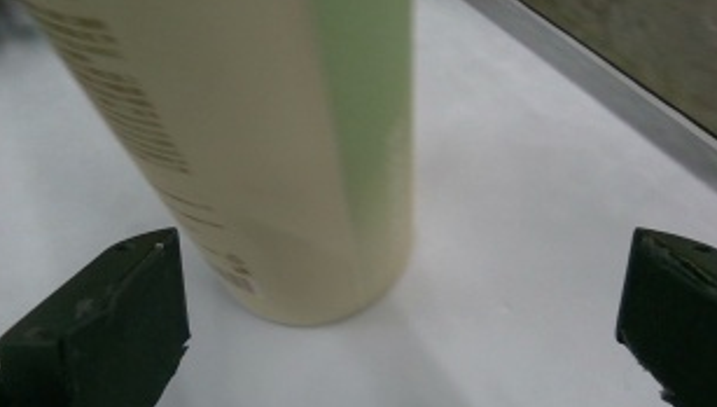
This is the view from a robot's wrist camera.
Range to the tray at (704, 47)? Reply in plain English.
Maybe 19.5 centimeters.

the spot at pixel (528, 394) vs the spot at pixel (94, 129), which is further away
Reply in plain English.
The spot at pixel (94, 129), I'd say.

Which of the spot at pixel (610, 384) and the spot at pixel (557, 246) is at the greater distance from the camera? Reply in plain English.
The spot at pixel (557, 246) is more distant.

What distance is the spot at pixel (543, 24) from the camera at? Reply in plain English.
I'd estimate 26.4 centimeters.

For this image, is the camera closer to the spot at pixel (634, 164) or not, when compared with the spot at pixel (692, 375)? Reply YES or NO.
NO.

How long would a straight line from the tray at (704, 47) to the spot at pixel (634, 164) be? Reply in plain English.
Best guess: 4.9 centimeters.

